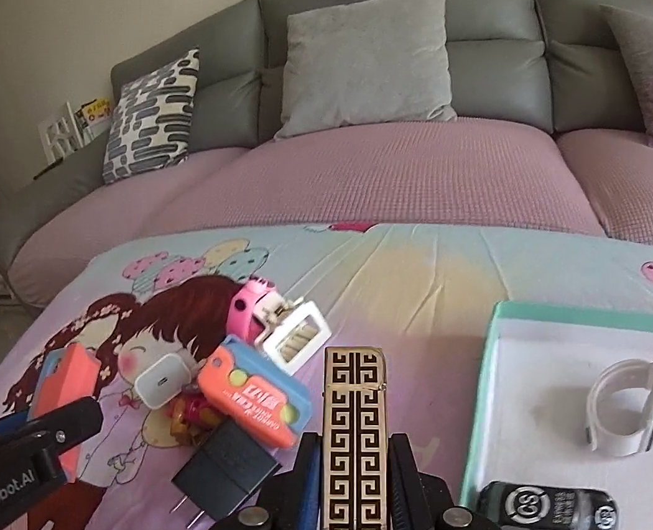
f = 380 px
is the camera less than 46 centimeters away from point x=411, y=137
No
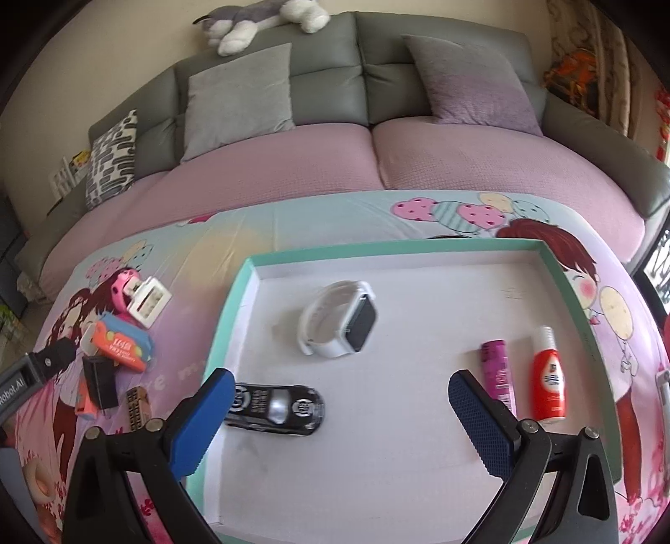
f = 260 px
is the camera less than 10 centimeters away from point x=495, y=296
No
